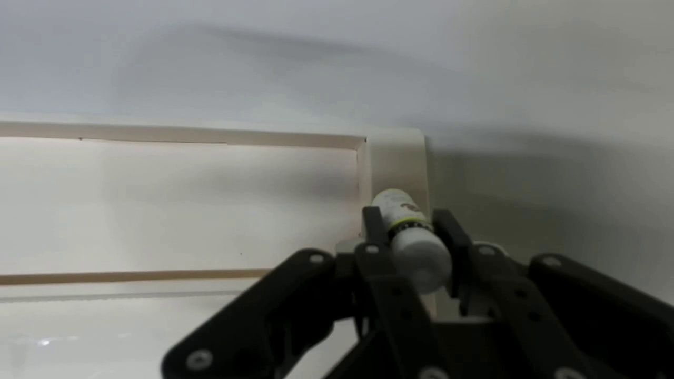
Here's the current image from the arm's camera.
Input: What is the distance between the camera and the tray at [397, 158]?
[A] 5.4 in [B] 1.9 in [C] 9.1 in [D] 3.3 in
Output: [C]
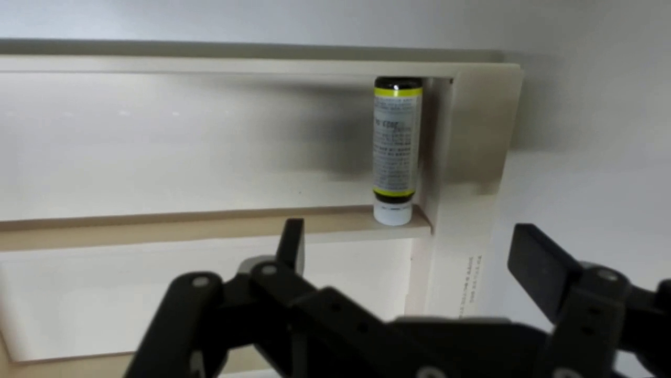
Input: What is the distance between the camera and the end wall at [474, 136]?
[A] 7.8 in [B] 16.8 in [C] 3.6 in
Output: [A]
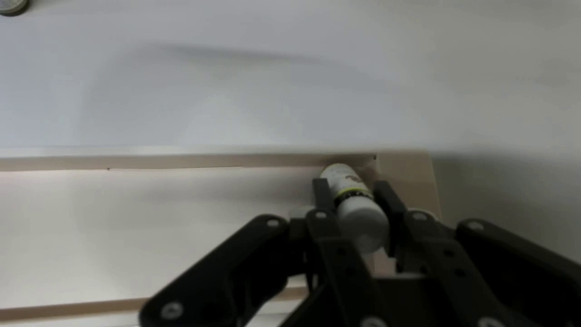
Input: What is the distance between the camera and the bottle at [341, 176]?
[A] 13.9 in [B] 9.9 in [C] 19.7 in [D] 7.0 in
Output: [D]
